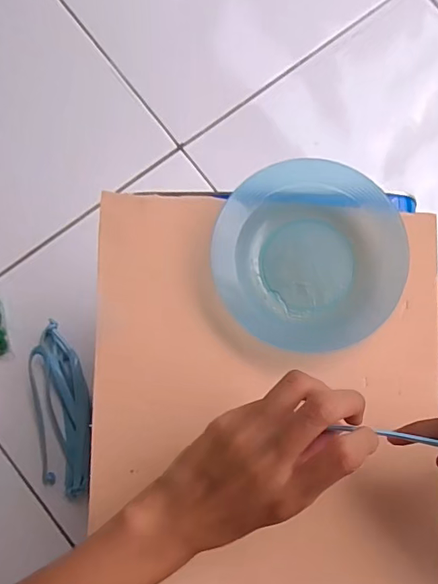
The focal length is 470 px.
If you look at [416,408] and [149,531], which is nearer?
[149,531]

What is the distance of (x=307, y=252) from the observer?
0.34m

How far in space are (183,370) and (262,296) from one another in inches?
3.01

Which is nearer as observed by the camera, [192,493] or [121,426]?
[192,493]

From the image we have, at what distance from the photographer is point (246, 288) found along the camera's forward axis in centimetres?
33.1

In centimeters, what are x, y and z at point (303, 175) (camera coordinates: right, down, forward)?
(6.0, -7.8, 33.3)

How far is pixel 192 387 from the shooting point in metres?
0.33

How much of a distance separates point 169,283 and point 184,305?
0.02 m

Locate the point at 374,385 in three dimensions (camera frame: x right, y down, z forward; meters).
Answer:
(0.109, 0.065, 0.309)

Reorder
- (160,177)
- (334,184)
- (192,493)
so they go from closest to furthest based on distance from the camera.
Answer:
(192,493) < (334,184) < (160,177)

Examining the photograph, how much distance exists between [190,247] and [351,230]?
4.48 inches

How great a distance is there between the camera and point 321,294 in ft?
1.08

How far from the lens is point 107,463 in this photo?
0.31 m

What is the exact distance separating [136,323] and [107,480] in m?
0.11

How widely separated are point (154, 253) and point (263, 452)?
17.6 cm

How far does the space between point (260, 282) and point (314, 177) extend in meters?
0.08

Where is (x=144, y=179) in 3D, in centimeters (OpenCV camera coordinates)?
(-9.0, -13.7, 64.6)

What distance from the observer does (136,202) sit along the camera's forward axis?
0.36m

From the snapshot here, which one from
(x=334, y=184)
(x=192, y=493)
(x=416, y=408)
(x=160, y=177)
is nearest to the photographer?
(x=192, y=493)

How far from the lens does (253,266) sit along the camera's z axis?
33.4 cm

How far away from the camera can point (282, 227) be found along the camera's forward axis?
1.105ft

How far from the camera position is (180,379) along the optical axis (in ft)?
1.08
